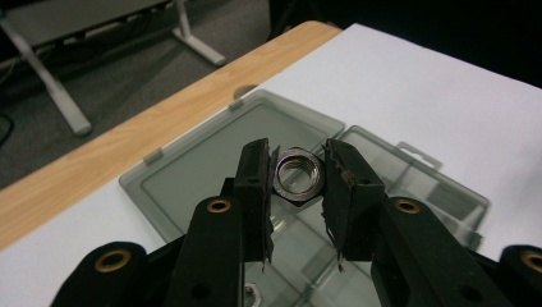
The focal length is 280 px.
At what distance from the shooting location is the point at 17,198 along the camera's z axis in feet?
0.985

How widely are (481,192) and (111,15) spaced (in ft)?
6.081

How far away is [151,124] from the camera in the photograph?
372mm

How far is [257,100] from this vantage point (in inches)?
13.98

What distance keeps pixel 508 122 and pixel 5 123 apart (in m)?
1.918

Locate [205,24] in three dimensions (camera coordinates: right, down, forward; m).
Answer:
(-0.446, -0.870, 1.867)

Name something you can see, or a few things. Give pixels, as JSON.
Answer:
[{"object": "steel hex nut", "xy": [297, 174]}]

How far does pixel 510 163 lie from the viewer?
0.289 meters

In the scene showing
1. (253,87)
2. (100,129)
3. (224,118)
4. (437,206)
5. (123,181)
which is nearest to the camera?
(437,206)

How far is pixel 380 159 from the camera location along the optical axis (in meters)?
0.266

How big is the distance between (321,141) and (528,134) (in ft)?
0.784

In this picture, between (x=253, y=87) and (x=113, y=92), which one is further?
(x=113, y=92)

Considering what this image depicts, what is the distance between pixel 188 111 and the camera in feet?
1.267

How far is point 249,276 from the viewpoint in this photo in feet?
0.727

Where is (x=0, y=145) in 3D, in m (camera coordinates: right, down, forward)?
(-1.261, -0.040, 1.286)

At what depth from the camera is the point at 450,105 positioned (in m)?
0.349

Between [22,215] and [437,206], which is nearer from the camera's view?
[437,206]

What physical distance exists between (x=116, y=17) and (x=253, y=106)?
165.6 centimetres
